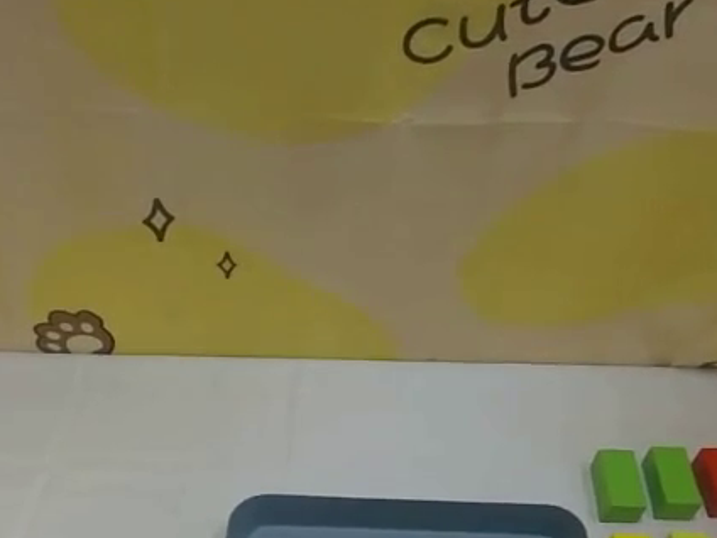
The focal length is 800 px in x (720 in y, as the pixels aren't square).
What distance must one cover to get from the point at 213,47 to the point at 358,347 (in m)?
0.33

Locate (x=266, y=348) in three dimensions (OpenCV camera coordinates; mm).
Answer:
(-89, 84, 760)

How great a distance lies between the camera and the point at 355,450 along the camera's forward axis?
2.231 ft

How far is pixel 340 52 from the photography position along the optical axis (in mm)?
563

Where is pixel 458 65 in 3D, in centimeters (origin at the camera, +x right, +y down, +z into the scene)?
(6.7, -14.7, 56.8)

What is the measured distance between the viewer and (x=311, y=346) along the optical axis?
2.507 feet

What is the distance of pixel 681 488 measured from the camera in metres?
0.63

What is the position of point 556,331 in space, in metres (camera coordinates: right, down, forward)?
(0.181, 0.064, 0.730)

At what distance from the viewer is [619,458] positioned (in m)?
0.65

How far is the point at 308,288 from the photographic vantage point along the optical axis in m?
0.71

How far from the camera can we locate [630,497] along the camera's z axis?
0.61 meters

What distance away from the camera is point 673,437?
69.3cm

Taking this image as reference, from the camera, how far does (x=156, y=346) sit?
0.76 meters
